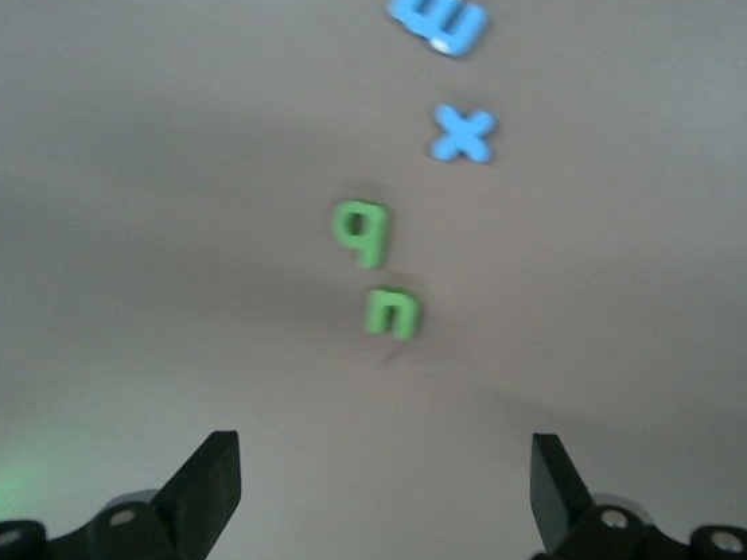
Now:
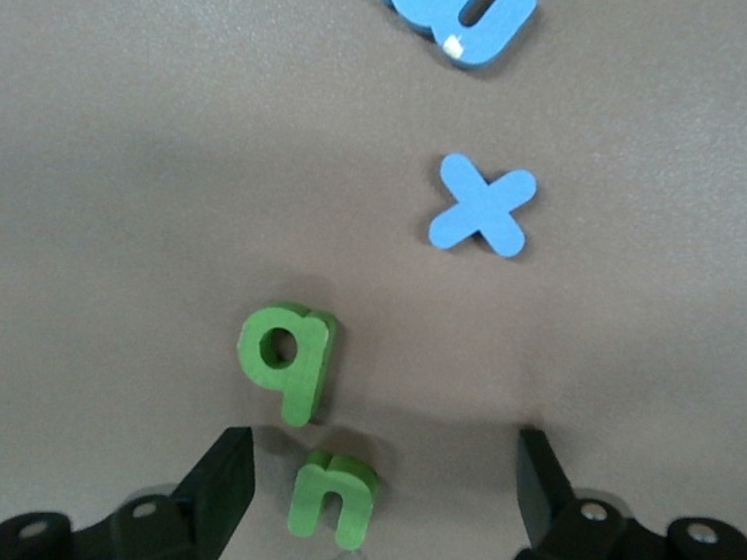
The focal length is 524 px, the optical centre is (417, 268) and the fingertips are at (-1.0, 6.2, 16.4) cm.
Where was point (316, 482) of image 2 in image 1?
[379, 300]
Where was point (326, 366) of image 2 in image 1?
[383, 233]
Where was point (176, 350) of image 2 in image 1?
[296, 230]
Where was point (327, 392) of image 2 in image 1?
[386, 249]
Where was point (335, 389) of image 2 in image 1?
[391, 247]
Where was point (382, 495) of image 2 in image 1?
[423, 308]
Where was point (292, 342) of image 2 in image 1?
[363, 220]
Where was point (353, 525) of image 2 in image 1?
[404, 324]
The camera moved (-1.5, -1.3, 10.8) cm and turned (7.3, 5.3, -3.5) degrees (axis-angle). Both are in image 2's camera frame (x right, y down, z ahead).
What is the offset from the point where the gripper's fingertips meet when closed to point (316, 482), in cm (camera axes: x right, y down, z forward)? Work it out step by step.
In image 1: (379, 300)
Lens distortion: small
Corrected for the turn = (379, 300) rotated by (-7.3, -5.3, 3.5) degrees = (325, 365)
Disparity in y = 365 - 482 = -117 px
Pixels from centre = 365 - 268 = 97 px
Depth = (focal length * move down - pixels from centre * move ahead) / disparity = (524 * (-1.3) - 97 * 10.8) / (-117) = (-681.2 - 1047.6) / (-117) = -1728.8 / (-117) = 14.8 cm
Right of the camera = (x - centre x) * depth / focal length = (316 - 417) * 14.8 / 524 = -2.9 cm
Down from the camera = (y - centre y) * depth / focal length = (482 - 268) * 14.8 / 524 = 6.0 cm
From the fingertips = (right, down, depth) - fingertips = (-2.9, 6.0, 14.8) - (-1.0, 6.2, 16.4) = (-1.9, -0.2, -1.6) cm
Is that point where the fingertips would close? yes
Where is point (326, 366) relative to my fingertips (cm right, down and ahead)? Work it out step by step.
In image 1: (383, 233)
Lens distortion: small
Corrected for the turn = (383, 233) rotated by (-7.3, -5.3, 3.5) degrees = (334, 296)
Disparity in y = 296 - 366 = -70 px
Pixels from centre = 296 - 268 = 28 px
Depth = (focal length * move down - pixels from centre * move ahead) / disparity = (524 * (-1.3) - 28 * 10.8) / (-70) = (-681.2 - 302.4) / (-70) = -983.6 / (-70) = 14.1 cm
Right of the camera = (x - centre x) * depth / focal length = (326 - 417) * 14.1 / 524 = -2.4 cm
Down from the camera = (y - centre y) * depth / focal length = (366 - 268) * 14.1 / 524 = 2.6 cm
From the fingertips = (right, down, depth) - fingertips = (-2.4, 2.6, 14.1) - (-1.0, 6.2, 16.4) = (-1.4, -3.6, -2.3) cm
Is that point where the fingertips would close? no
